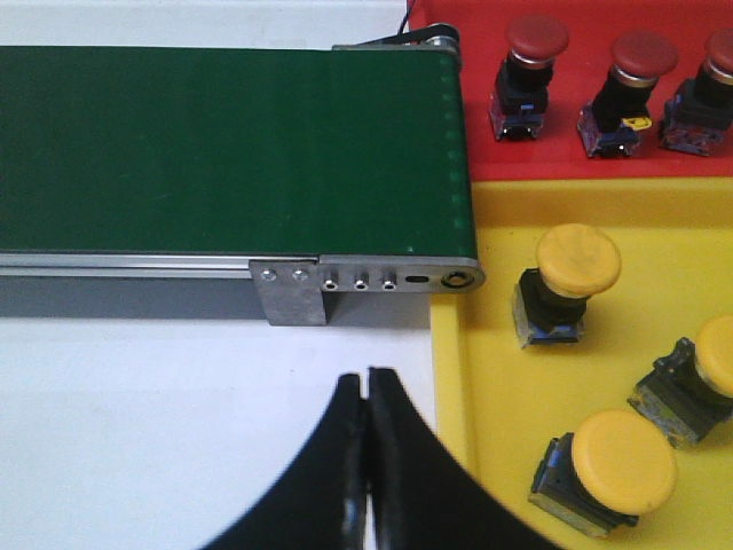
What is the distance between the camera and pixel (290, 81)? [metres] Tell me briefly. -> About 0.333 m from the camera.
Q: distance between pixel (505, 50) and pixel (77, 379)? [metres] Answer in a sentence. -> The distance is about 0.384 m.
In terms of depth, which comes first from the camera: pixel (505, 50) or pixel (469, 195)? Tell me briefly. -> Pixel (469, 195), it seems.
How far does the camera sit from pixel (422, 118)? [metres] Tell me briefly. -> Looks like 0.319 m.
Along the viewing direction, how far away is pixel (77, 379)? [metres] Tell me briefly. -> 0.313 m.
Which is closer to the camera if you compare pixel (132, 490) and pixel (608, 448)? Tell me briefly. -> Closer: pixel (608, 448)
